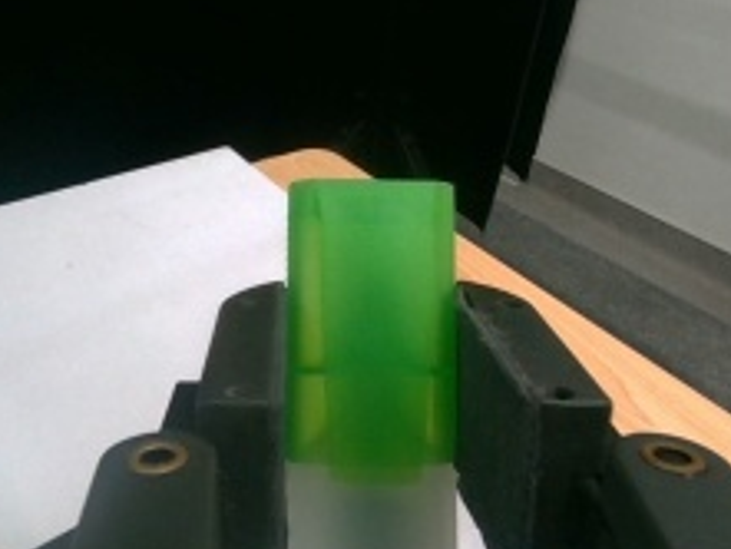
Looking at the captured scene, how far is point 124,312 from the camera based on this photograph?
40.9cm

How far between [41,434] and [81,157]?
822mm

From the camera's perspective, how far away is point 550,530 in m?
0.077

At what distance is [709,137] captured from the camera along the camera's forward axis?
161.6 cm

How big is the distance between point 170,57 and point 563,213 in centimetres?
115.0

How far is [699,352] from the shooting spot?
150.3 centimetres

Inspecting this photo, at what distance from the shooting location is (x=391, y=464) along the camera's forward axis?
0.094m

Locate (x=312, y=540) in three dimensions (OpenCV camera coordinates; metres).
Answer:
(-0.007, 0.035, 0.092)

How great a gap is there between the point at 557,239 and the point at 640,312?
29.3 cm

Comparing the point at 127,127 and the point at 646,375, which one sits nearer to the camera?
the point at 646,375

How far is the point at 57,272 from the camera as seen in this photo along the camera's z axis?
0.433 metres

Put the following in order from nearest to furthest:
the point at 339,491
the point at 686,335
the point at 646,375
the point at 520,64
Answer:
the point at 339,491 → the point at 646,375 → the point at 520,64 → the point at 686,335

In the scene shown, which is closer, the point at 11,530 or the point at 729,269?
the point at 11,530

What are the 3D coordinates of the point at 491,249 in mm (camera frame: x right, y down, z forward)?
(292, -57, 1736)

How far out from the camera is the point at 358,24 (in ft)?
4.540

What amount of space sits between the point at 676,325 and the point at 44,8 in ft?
4.383

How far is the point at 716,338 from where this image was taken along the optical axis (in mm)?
1541

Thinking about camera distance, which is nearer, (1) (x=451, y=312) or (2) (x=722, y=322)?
(1) (x=451, y=312)

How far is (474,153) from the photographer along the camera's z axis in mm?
1467

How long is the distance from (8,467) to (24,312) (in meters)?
0.115

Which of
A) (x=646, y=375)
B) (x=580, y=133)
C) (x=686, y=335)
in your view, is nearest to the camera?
(x=646, y=375)

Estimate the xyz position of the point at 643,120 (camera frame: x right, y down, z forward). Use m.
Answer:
(0.633, -0.351, 1.722)

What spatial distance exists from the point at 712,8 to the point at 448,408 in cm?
167.4
